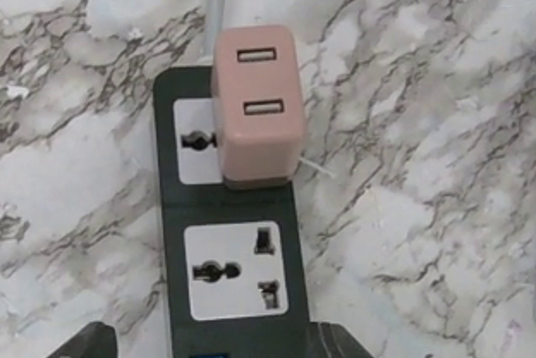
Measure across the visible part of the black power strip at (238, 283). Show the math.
Physical span ≈ 4.7 cm
Endpoints: (168, 289), (303, 278)
Apparent span = sqrt((303 - 168)^2 + (289 - 278)^2) = 135 px
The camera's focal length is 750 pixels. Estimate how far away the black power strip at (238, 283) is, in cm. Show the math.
Distance = focal length * physical span / apparent span = 750 * 4.7 / 135 = 26.1 cm
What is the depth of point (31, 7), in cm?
31.4
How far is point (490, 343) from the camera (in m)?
0.297
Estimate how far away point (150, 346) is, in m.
0.280
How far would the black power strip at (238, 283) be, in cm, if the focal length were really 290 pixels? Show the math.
Distance = focal length * physical span / apparent span = 290 * 4.7 / 135 = 10.1 cm
